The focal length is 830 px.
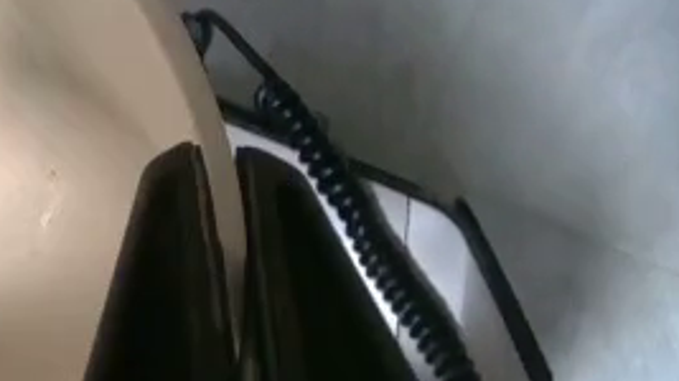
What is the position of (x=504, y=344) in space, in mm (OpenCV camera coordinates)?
(87, 85, 485)

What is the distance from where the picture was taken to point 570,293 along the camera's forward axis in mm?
722

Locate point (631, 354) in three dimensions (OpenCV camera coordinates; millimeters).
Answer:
(227, 131, 726)

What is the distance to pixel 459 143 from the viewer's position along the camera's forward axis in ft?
2.33

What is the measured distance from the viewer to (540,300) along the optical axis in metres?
0.72

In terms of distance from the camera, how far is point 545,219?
0.71 meters

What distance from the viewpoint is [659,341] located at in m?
0.72

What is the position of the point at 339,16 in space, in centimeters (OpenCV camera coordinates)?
(-0.3, -14.3, 69.8)

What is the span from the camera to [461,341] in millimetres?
476

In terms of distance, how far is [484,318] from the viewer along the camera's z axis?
482mm

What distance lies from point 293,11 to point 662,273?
0.36m

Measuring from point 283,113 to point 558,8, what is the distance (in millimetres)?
316

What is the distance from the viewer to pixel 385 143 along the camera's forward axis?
711 mm

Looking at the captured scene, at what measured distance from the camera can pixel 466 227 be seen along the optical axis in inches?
18.90
